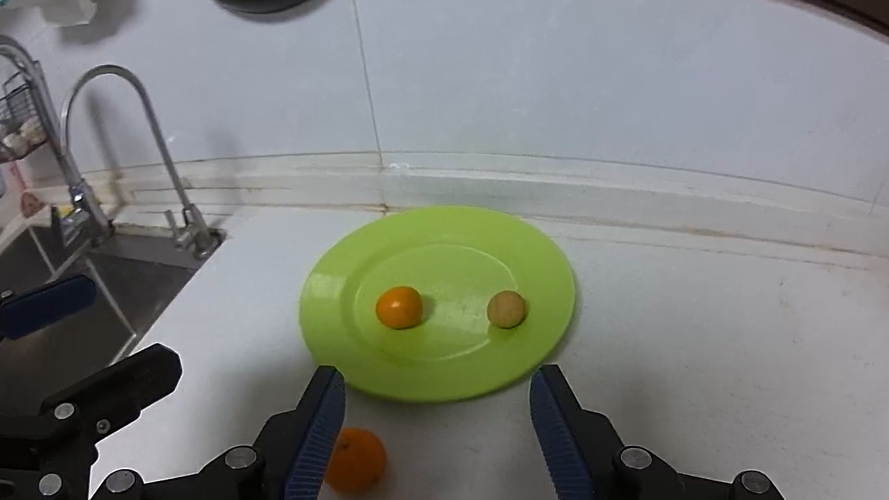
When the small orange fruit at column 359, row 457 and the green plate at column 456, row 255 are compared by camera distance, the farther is the green plate.
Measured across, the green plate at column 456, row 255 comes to 0.212 m.
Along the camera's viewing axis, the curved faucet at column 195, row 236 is 0.450 m out.
